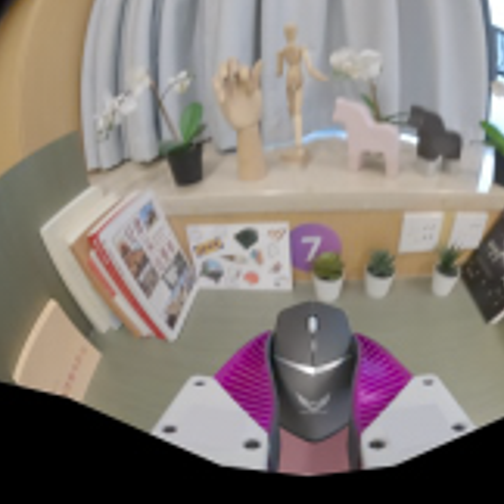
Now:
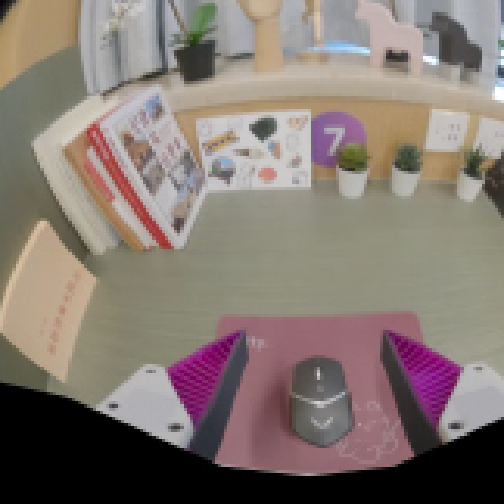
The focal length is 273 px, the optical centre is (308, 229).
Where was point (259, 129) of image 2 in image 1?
[243, 237]
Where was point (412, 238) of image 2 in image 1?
[380, 340]
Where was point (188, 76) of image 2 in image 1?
[179, 179]
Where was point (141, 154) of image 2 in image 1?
[137, 261]
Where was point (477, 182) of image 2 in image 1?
[451, 278]
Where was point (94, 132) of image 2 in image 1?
[95, 240]
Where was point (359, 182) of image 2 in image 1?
[334, 288]
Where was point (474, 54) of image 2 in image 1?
[452, 144]
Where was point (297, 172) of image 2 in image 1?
[277, 277]
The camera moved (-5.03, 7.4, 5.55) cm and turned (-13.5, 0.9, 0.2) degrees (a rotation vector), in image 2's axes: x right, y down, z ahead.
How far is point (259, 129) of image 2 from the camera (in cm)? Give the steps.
Match in image 1: (243, 237)
Lens distortion: too large to triangulate
Depth ≈ 46.2 cm
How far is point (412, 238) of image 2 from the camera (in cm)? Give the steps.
Match in image 1: (380, 340)
Lens distortion: too large to triangulate
Depth ≈ 43.1 cm
